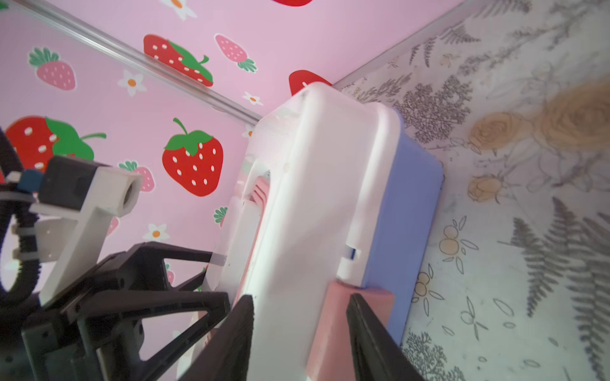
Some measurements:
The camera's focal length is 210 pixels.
[request] Distance from camera: which is greater, point column 279, row 58 or the pink latch at column 340, row 297?
[reply] point column 279, row 58
[request] From this vantage point, how far off is point column 288, row 255 (centimetres)? Leave out the unit.
[reply] 11.3
[request] Compute the depth of point column 417, row 170 in camera coordinates. In centimetres, please. Leave out the unit.
[reply] 14.6
[request] How far is point column 544, row 302 from me, looking through this camera (centimetres)? Leave out the unit.
[reply] 10.9
[request] Guess how far point column 509, row 360 is from the lens. In centimetres, please. Leave out the unit.
[reply] 11.4
[request] distance point column 288, row 255 and the pink latch at column 340, row 297
In centimetres, please. Leave out the unit.
[reply] 3.5
